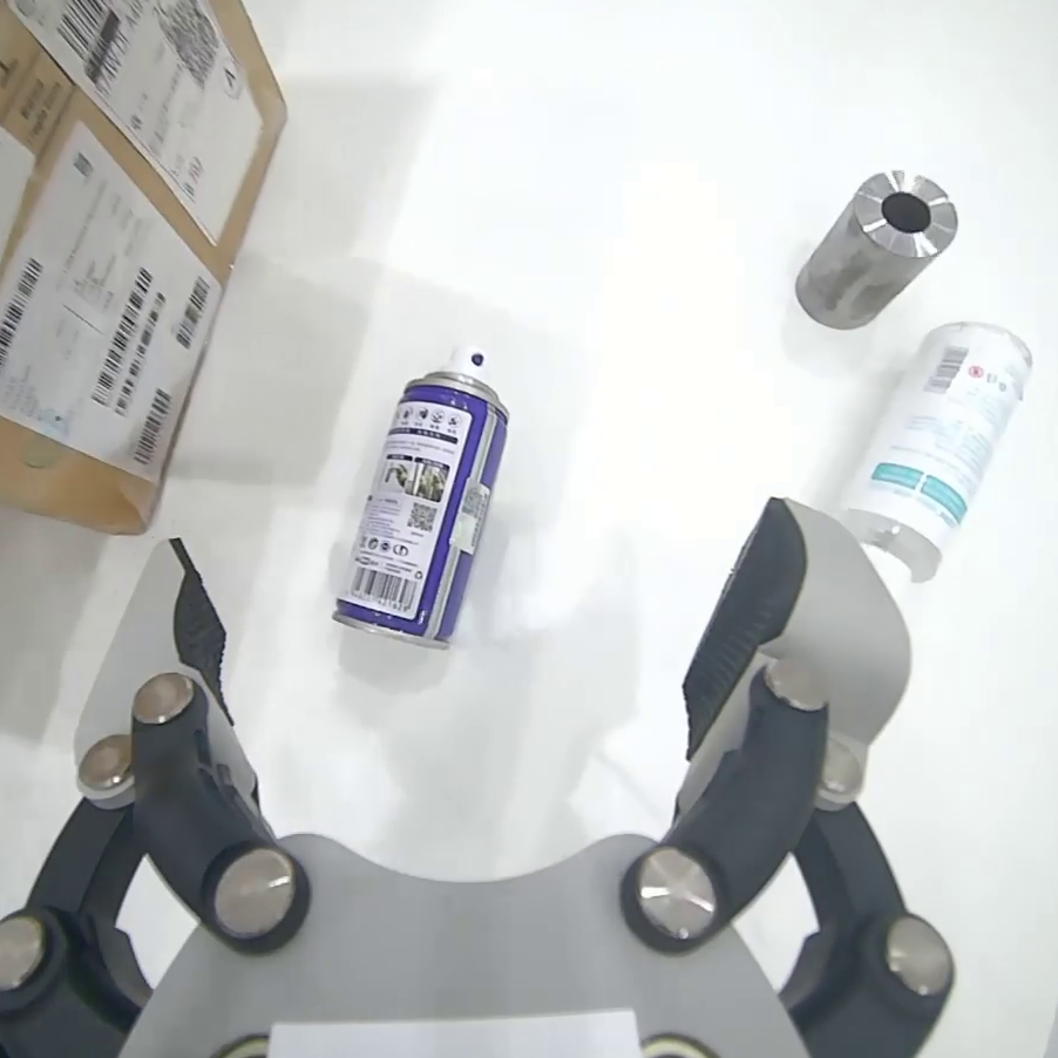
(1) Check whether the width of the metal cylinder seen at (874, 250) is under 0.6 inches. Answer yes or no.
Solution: No.
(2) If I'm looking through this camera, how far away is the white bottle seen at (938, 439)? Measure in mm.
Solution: 195
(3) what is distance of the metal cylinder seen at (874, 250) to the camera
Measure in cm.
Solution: 20.1
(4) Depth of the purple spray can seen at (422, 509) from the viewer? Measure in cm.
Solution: 19.6
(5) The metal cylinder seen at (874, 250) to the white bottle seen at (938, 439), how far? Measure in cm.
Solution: 7.2
